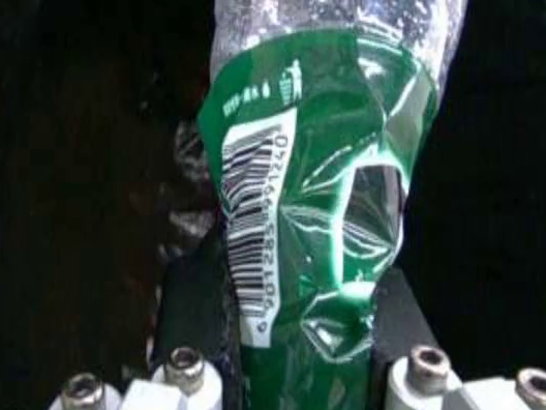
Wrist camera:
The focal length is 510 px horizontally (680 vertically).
point (506, 265) camera depth (inches): 6.9
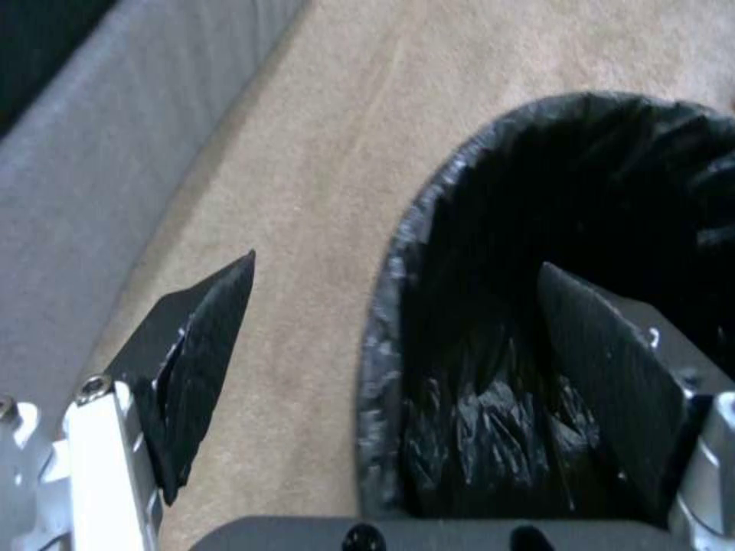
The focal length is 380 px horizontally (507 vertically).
point (220, 104) camera depth (inches): 19.5
